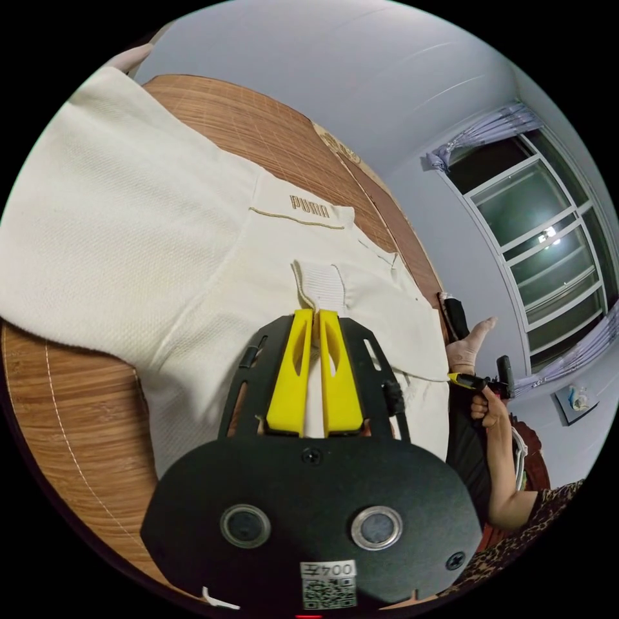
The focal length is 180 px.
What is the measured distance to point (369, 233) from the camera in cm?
40.8

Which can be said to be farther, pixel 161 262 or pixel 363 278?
pixel 363 278

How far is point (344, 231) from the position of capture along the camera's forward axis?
31.6cm

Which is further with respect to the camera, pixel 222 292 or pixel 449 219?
pixel 449 219

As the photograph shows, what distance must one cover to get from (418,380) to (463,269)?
1798 millimetres

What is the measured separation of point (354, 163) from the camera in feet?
2.74

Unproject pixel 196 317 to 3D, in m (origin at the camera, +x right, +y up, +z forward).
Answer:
(-0.081, -0.002, 0.114)

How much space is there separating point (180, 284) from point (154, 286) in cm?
1.9

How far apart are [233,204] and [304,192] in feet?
0.50

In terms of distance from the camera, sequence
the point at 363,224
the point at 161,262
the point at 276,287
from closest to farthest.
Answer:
the point at 161,262 < the point at 276,287 < the point at 363,224

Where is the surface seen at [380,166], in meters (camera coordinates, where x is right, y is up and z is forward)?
(0.904, 1.946, 1.819)

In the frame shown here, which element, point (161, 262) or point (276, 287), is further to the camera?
point (276, 287)

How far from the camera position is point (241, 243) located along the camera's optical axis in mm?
158

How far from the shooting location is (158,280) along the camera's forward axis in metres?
0.10

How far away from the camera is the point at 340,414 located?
64mm

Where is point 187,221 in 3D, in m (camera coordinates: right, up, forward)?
(-0.106, 0.079, 0.122)

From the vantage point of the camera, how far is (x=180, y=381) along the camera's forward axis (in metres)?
0.10

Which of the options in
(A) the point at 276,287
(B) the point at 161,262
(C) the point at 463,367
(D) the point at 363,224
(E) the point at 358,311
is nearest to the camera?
(B) the point at 161,262

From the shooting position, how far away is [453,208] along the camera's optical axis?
1.43m

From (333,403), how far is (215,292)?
11.6cm

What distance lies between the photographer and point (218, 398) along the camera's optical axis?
0.355 ft

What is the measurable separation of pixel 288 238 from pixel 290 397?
186 millimetres

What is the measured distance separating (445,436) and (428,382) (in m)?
0.19
